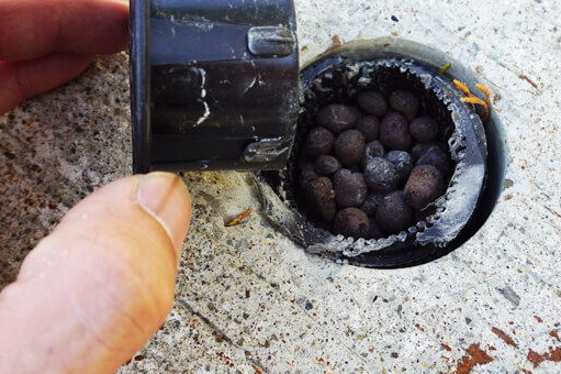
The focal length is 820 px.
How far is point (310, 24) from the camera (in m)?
0.192
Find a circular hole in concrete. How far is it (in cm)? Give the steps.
Pixel: (457, 143)
Endpoints: (354, 262), (433, 51)
Apparent size = sqrt((433 - 354)^2 + (262 - 51)^2) = 225 px
Actual size ≈ 4.9 cm
Distance = focal length * actual size / apparent size = 820 * 4.9 / 225 = 17.9 cm
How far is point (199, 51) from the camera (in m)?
0.133
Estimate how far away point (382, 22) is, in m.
0.192
